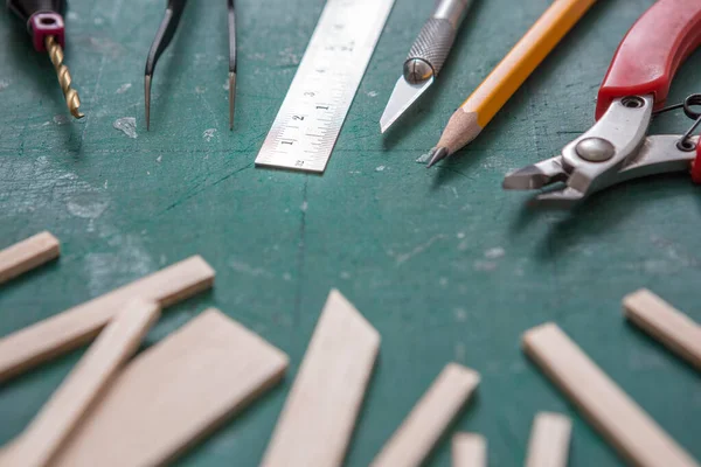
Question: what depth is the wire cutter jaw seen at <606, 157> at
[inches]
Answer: The camera is 10.3 inches from the wire cutter jaw seen at <606, 157>.

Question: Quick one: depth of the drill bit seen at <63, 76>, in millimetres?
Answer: About 297 millimetres from the camera.

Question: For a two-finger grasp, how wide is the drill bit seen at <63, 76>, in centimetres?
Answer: Around 0.3 centimetres, I'd say.

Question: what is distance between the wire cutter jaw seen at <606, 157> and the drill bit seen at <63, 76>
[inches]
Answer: Roughly 5.3 inches in a straight line.

